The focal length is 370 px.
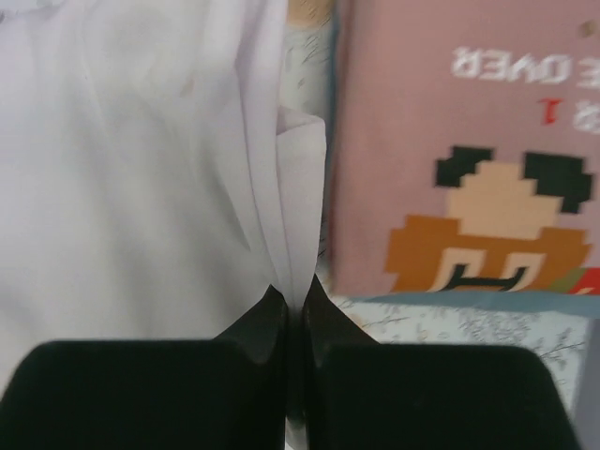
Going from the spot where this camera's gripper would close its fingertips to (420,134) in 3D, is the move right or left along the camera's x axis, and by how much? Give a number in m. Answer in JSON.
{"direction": "right", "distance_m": 0.057}

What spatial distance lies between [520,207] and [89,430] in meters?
0.193

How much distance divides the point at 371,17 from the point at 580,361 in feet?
1.001

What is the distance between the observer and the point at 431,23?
163mm

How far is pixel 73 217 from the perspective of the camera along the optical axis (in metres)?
0.185

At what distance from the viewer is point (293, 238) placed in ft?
0.418

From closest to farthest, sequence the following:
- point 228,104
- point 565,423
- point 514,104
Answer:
1. point 565,423
2. point 228,104
3. point 514,104

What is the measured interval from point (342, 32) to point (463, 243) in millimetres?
117

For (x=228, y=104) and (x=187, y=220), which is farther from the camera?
(x=187, y=220)

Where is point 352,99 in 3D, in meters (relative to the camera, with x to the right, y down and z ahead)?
(0.024, -0.059, 0.167)

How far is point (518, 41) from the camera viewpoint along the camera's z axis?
17.4cm

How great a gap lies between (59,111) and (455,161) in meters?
0.190

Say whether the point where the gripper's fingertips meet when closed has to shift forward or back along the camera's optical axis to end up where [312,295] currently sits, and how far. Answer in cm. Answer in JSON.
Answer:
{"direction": "back", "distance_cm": 3.9}

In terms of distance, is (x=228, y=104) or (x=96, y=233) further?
(x=96, y=233)

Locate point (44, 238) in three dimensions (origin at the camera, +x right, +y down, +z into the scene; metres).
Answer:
(-0.129, 0.005, 0.183)

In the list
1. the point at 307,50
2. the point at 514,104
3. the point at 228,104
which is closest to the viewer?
the point at 228,104

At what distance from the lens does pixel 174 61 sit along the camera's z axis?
0.170 metres

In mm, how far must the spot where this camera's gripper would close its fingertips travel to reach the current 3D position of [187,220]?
70

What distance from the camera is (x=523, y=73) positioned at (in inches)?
6.90

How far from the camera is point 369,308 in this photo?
0.234 m

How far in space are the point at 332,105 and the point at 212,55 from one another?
7.6cm

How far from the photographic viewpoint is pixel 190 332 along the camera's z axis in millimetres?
197

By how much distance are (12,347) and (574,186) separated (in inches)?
11.51

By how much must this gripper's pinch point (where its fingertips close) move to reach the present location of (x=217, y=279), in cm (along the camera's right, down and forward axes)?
(-4.1, 0.7, 3.9)

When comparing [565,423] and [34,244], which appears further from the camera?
[34,244]

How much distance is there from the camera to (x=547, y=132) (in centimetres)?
17.8

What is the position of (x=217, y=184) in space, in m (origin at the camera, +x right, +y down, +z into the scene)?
(-0.037, -0.020, 0.166)
